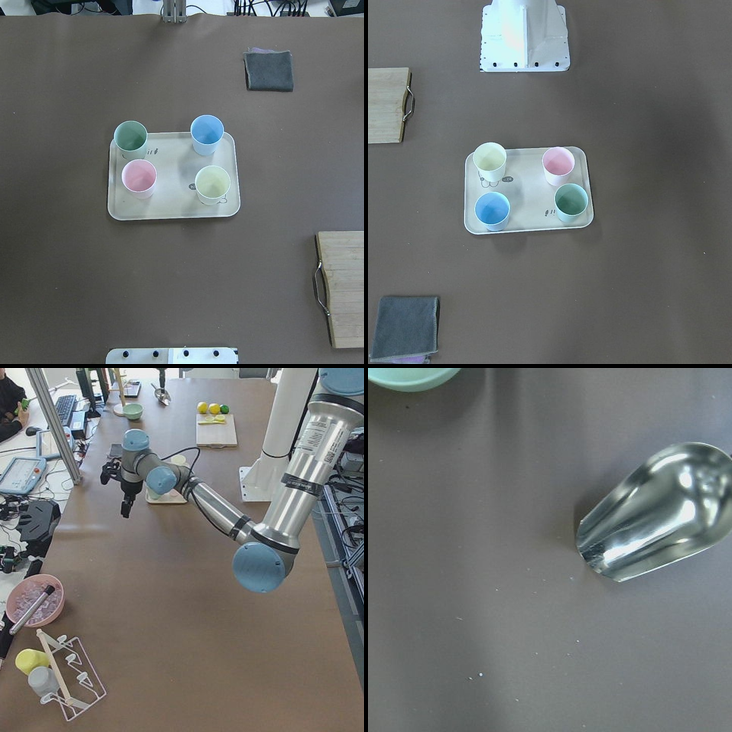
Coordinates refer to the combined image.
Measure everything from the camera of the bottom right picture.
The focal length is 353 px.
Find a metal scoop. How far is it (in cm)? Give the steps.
Pixel: (661, 510)
Opposite edges: (638, 468), (701, 551)
Span in the image = √((701 − 638)² + (551 − 468)²) = 104 px
True span ≈ 9.5 cm
Depth = focal length × true span / span in the image = 353 × 9.5 / 104 = 32.2 cm
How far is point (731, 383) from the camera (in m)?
0.343
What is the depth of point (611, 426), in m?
0.345
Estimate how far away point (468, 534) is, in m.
0.349
